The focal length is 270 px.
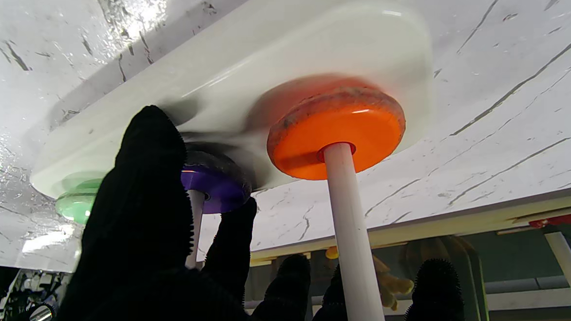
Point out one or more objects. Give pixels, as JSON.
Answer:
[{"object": "purple ring", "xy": [216, 184]}, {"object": "orange ring", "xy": [334, 130]}, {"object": "green ring", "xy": [74, 204]}]

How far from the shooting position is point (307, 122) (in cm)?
9.2

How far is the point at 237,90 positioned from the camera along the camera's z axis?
94 mm

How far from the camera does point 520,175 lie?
0.770ft

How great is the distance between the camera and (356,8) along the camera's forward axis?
7.2cm

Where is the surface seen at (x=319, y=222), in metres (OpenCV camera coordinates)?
(0.043, 0.078, 0.333)

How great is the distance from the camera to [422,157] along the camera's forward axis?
0.204 metres

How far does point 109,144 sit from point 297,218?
23.6 cm

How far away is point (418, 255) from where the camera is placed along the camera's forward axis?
53.0 centimetres

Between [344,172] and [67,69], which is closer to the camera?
[344,172]

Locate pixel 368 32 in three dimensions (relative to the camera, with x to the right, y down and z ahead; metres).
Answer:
(0.023, -0.036, 0.077)

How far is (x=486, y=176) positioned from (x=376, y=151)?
0.189 meters

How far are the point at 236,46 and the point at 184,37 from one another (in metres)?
0.036

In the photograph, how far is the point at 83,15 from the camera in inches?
3.95

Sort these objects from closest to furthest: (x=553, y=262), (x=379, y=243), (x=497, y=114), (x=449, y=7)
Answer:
1. (x=449, y=7)
2. (x=497, y=114)
3. (x=553, y=262)
4. (x=379, y=243)

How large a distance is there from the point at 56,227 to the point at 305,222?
0.318 metres

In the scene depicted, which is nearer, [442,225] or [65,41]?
[65,41]

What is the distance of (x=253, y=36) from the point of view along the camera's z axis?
8.6 cm
